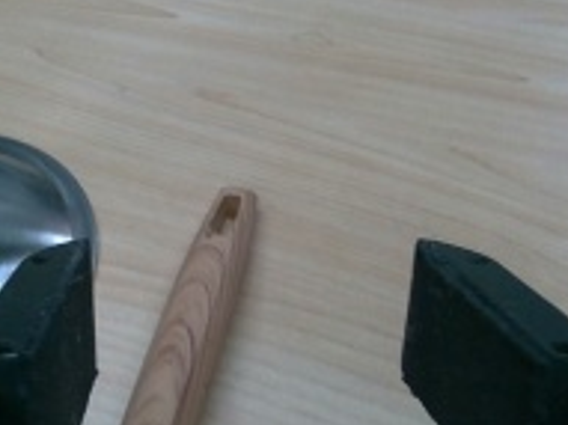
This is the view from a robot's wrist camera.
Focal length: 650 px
Q: How far does the camera sit from the point at x=111, y=4? Measure in centimetres. Number only.
A: 34.9
Q: I need to know which of the point at x=141, y=316 and the point at x=37, y=277 is farther from the camera.
A: point at x=141, y=316
Q: What's the z-distance of the point at x=209, y=105 from the camera? Measure in centimetres. Number only.
A: 29.9
Q: The point at x=4, y=334 or the point at x=135, y=46: which one is farther away from the camera?
A: point at x=135, y=46
Q: Tell me the distance from the viewpoint to the point at x=402, y=31. Measure in centimetres. Number only.
A: 34.0
Q: Find the real distance, not the image one, between the point at x=37, y=277 and the point at x=141, y=316. Measure in centimetres. Number only.
A: 14.2
Q: Determine the distance from the point at x=135, y=46 to the point at x=209, y=105. Measure in centimetres. Number only.
A: 6.0
